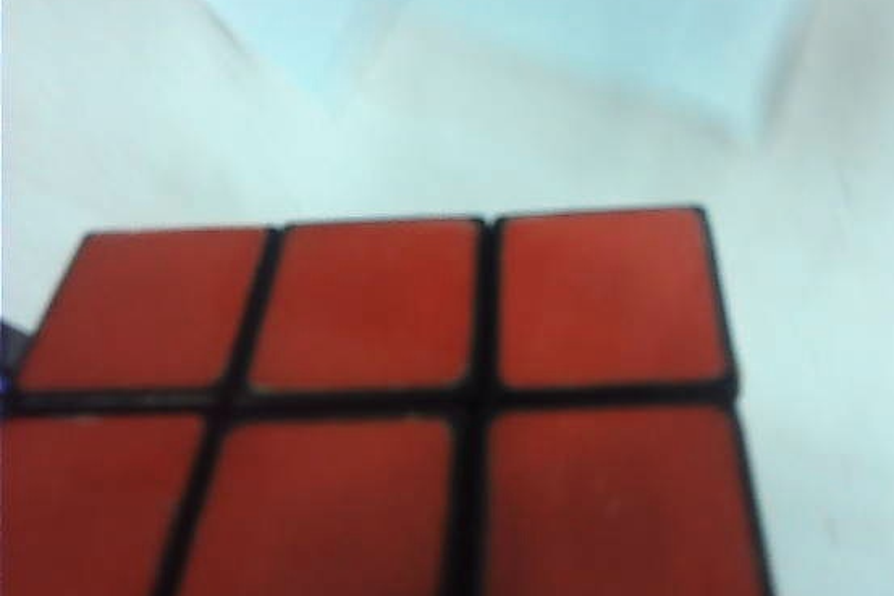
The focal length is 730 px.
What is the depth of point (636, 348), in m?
0.067
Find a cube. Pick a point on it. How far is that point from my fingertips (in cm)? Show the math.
Where the fingertips would meet: pixel (457, 582), depth ≈ 9.6 cm
Cube: pixel (372, 444), depth ≈ 6.2 cm
Forward = object depth − fingertip depth = 6.2 − 9.6 = -3.4 cm
Right of the fingertips ≈ -0.4 cm
Down from the fingertips ≈ -2.5 cm
Total distance = √(forward² + right² + down²) = √((-3.4)² + (-0.4)² + (-2.5)²) = 4.2 cm
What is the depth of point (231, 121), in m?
0.195
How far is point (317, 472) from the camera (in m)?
0.061
